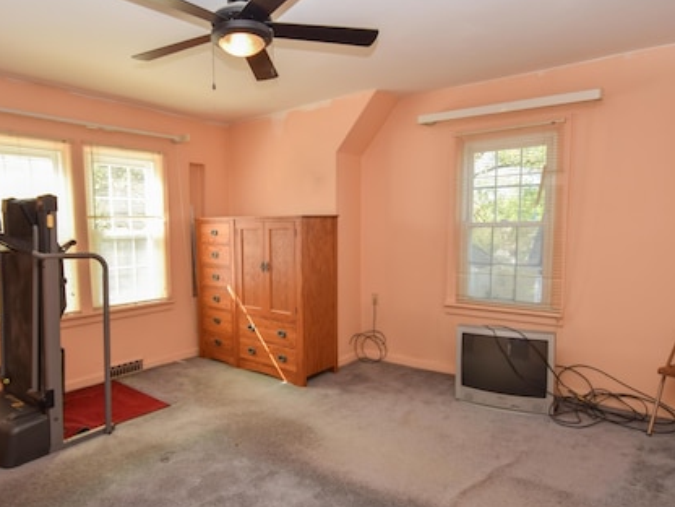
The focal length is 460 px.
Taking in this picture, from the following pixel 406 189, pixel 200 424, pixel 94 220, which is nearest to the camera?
pixel 200 424

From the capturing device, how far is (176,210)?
452cm

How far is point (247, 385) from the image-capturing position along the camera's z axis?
12.8 ft

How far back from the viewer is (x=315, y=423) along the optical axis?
3223mm

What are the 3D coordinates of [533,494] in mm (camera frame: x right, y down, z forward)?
(985, 1251, 2516)

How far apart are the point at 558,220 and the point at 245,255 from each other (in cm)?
261

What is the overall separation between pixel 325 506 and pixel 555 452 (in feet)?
5.08

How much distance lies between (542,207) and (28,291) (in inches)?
149

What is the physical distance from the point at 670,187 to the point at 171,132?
411 cm

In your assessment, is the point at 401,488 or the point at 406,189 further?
the point at 406,189

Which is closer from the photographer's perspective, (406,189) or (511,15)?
(511,15)

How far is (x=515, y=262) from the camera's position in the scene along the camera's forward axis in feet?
13.3

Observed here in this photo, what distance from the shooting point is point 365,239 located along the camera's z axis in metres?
4.75

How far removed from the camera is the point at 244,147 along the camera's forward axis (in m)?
4.98

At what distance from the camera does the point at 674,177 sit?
3.49 m

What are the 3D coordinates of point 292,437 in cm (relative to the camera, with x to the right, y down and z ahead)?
(-31, 123, 299)

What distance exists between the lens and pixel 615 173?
366 cm

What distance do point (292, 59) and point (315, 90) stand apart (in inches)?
31.7

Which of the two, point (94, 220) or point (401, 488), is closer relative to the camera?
point (401, 488)

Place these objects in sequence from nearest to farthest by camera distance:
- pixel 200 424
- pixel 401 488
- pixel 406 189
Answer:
pixel 401 488 < pixel 200 424 < pixel 406 189

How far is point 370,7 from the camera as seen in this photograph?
252 centimetres

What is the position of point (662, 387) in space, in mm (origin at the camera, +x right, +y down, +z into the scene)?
(2136, 905, 3417)

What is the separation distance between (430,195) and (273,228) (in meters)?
1.48
